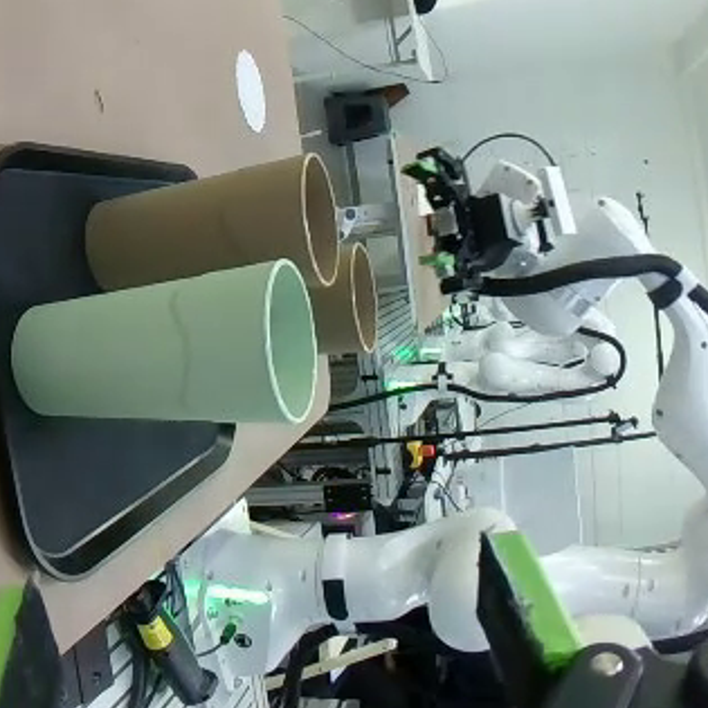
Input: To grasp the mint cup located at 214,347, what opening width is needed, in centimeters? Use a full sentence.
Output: In reality, the mint cup located at 214,347 is 7.0 cm wide.
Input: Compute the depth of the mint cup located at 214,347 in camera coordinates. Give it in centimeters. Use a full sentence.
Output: The distance between the lens and the mint cup located at 214,347 is 38.5 cm.
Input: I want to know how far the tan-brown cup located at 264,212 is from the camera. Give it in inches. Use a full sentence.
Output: The camera sees the tan-brown cup located at 264,212 at a depth of 18.9 in.
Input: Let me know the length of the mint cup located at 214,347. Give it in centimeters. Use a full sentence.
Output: The maximum extent of the mint cup located at 214,347 is roughly 16.9 cm.
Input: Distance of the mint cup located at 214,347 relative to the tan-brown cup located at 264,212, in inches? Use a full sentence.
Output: Taking depth into account, the tan-brown cup located at 264,212 and the mint cup located at 214,347 are 4.7 in apart.
